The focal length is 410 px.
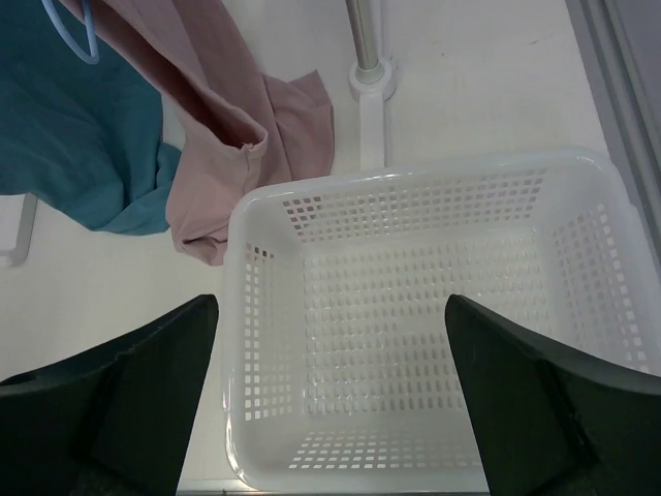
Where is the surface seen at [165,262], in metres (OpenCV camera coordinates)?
(-0.213, 0.013, 0.509)

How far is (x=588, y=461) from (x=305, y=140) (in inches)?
18.94

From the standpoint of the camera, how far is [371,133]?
0.48 m

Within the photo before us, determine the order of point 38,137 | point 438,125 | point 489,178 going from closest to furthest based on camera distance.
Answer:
1. point 489,178
2. point 38,137
3. point 438,125

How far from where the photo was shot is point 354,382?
426mm

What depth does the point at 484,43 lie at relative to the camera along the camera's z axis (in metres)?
0.51

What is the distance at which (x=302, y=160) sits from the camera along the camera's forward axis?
0.50m

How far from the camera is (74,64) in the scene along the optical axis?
460 millimetres

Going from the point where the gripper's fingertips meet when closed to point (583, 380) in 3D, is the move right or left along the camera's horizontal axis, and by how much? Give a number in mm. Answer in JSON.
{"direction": "right", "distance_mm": 46}

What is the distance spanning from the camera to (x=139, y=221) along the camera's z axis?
511mm

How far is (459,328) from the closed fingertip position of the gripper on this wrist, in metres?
0.05

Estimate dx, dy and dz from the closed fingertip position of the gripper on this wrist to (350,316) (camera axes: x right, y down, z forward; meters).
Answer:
(0.019, 0.051, 0.297)

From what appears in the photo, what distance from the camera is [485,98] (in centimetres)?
49.2

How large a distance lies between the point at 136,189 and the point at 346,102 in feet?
0.97

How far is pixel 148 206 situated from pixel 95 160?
0.08 metres

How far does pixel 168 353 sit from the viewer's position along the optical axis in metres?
0.11

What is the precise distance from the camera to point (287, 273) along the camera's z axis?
17.95 inches

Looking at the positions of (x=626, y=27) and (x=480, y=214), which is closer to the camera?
(x=480, y=214)

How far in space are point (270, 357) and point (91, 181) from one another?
1.012 ft

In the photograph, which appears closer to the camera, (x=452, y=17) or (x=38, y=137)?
(x=38, y=137)

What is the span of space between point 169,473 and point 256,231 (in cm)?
30.8

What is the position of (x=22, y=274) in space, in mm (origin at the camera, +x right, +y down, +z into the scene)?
(-424, 30, 543)

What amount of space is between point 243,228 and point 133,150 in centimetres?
26.0

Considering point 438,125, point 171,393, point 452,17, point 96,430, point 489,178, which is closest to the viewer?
point 96,430

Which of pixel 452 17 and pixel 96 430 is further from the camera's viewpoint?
pixel 452 17

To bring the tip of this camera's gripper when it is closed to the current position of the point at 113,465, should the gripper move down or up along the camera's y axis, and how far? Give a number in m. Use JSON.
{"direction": "down", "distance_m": 0.024}

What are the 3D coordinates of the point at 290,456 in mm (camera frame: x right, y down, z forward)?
(-38, 176, 348)
